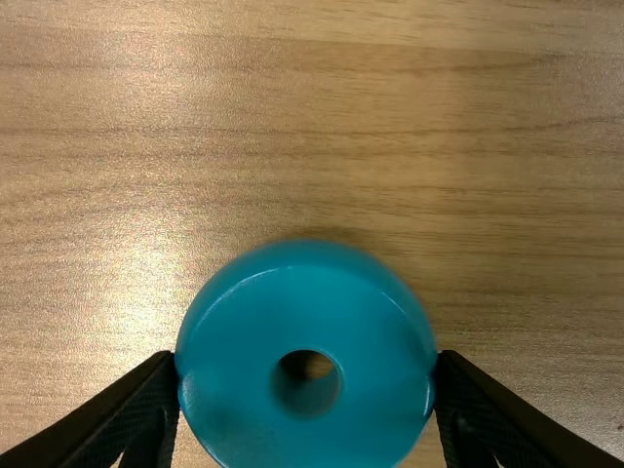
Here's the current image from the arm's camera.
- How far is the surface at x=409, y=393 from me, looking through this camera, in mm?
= 84
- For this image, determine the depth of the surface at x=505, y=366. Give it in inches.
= 4.0
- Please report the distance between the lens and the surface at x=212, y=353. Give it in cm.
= 8.4
